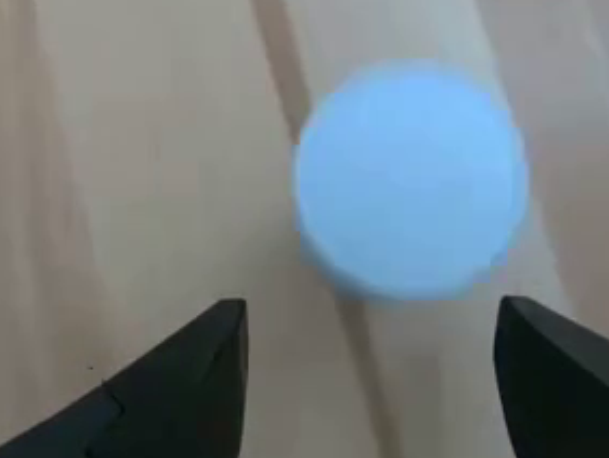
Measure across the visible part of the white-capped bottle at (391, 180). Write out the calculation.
Physical size ≈ 2.6 cm
Endpoints: (294, 180), (528, 180)
Size in the image = 528 - 294 = 234 px
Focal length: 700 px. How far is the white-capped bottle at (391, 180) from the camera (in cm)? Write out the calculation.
Distance from the camera = focal length * physical size / size in the image = 700 * 2.6 / 234 = 7.8 cm
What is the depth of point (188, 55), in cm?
14.5
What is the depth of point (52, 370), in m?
0.138
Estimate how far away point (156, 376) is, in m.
0.077
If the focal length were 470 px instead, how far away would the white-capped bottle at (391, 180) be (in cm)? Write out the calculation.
Distance from the camera = focal length * physical size / size in the image = 470 * 2.6 / 234 = 5.2 cm
